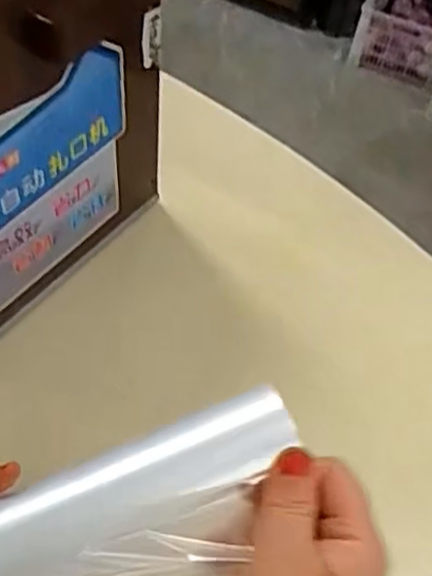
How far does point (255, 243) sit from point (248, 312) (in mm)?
92

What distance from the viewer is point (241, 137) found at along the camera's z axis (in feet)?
3.15

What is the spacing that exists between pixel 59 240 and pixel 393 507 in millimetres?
435

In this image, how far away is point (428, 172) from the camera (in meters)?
1.96

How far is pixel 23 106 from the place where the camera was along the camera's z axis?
0.60 meters

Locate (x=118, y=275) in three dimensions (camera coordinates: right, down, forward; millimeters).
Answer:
(-116, -12, 836)

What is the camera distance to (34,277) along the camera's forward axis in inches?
29.57

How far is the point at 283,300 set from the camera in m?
0.86

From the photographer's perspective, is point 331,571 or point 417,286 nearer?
point 331,571

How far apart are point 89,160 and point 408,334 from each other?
0.39 m

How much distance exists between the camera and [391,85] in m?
2.00

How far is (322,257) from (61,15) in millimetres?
436

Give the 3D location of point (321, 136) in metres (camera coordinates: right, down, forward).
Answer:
(0.271, -0.394, 2.070)

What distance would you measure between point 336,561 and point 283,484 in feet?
0.13

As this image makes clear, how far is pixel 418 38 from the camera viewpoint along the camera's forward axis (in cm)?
194.3

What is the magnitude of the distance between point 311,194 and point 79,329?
1.105 ft

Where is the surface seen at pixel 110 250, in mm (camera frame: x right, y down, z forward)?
(-125, -41, 836)

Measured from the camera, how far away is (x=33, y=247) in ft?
2.39

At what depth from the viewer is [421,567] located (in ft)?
2.19
